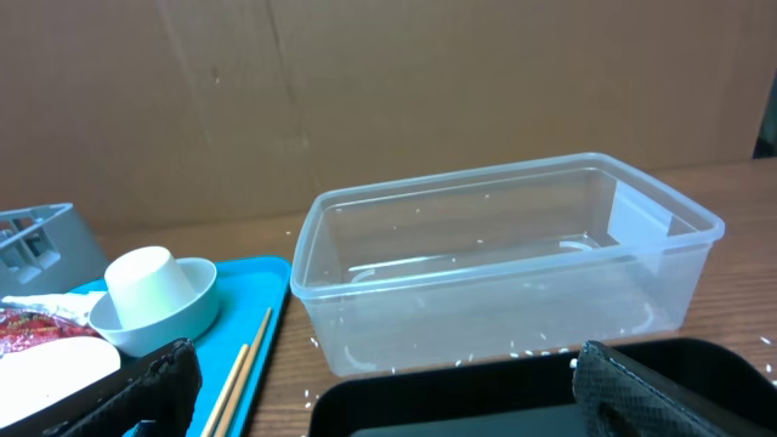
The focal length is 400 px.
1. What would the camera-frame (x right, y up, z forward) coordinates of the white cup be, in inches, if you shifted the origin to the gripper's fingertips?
-8.5, -1.2, 10.5
